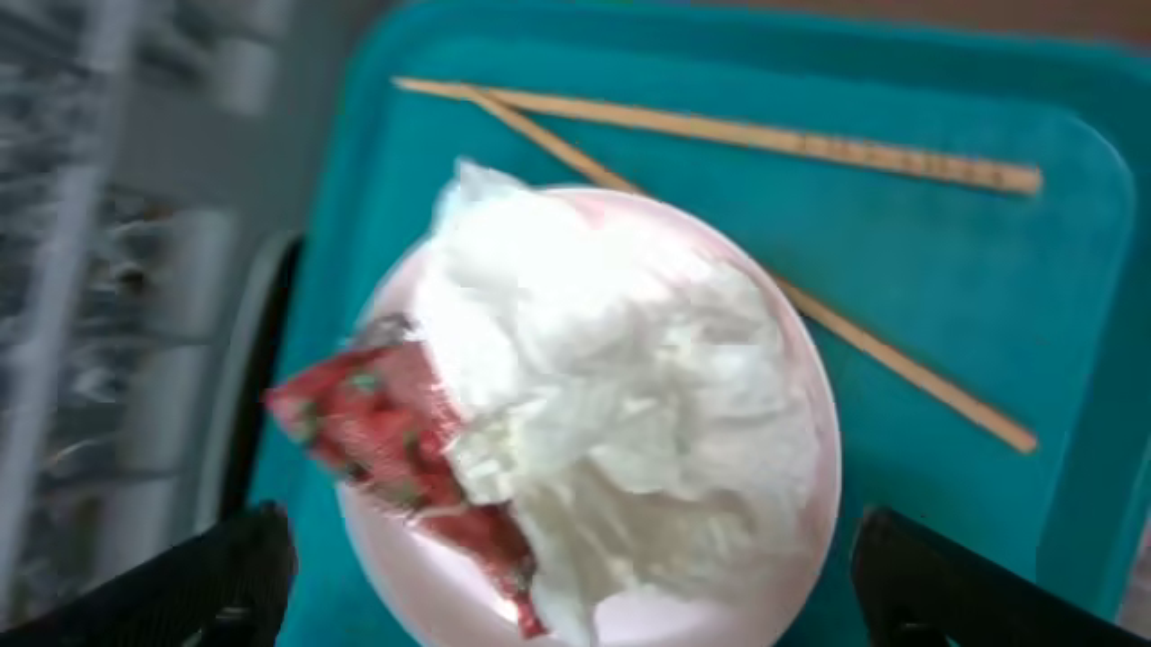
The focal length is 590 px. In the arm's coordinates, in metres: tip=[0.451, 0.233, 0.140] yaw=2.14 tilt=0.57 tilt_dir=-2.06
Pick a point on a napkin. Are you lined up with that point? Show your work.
Napkin: pixel (612, 380)
Where the gripper would land: (665, 444)
Offset right in the picture ≈ -0.018 m
Offset up in the picture ≈ 0.021 m
Picture right, in the arm's axes = (cos(yaw), sin(yaw)) = (cos(2.14), sin(2.14)) = (-0.539, 0.842)
Picture up, in the arm's axes = (-sin(yaw), cos(yaw)) = (-0.842, -0.539)
Move = offset right · picture right + offset up · picture up = -0.018 · (-0.539, 0.842) + 0.021 · (-0.842, -0.539) = (-0.008, -0.026) m
Goal = tip + move = (0.451, 0.233) + (-0.008, -0.026) = (0.443, 0.207) m
Distance to move = √((-0.008)² + (-0.026)²) = 0.027 m
Lined up (within 0.02 m)? 0.027 ≥ 0.02, so no
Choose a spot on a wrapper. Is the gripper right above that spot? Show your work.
Wrapper: pixel (387, 441)
Where the gripper would land: (665, 444)
Offset right in the picture ≈ -0.100 m
Offset up in the picture ≈ -0.002 m
Picture right, in the arm's axes = (cos(yaw), sin(yaw)) = (cos(2.14), sin(2.14)) = (-0.539, 0.842)
Picture up, in the arm's axes = (-sin(yaw), cos(yaw)) = (-0.842, -0.539)
Move = offset right · picture right + offset up · picture up = -0.100 · (-0.539, 0.842) + (-0.002) · (-0.842, -0.539) = (0.056, -0.083) m
Goal = tip + move = (0.451, 0.233) + (0.056, -0.083) = (0.507, 0.150) m
Distance to move = √(0.056² + (-0.083)²) = 0.100 m
Lined up (within 0.02 m)? 0.100 ≥ 0.02, so no
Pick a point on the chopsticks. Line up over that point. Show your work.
Chopsticks: pixel (756, 133)
Where the gripper would land: (665, 444)
Offset right in the picture ≈ 0.030 m
Offset up in the picture ≈ 0.108 m
Picture right, in the arm's axes = (cos(yaw), sin(yaw)) = (cos(2.14), sin(2.14)) = (-0.539, 0.842)
Picture up, in the arm's axes = (-sin(yaw), cos(yaw)) = (-0.842, -0.539)
Move = offset right · picture right + offset up · picture up = 0.030 · (-0.539, 0.842) + 0.108 · (-0.842, -0.539) = (-0.107, -0.033) m
Goal = tip + move = (0.451, 0.233) + (-0.107, -0.033) = (0.344, 0.200) m
Distance to move = √((-0.107)² + (-0.033)²) = 0.112 m
Lined up already (within 0.02 m)? 0.112 ≥ 0.02, so no
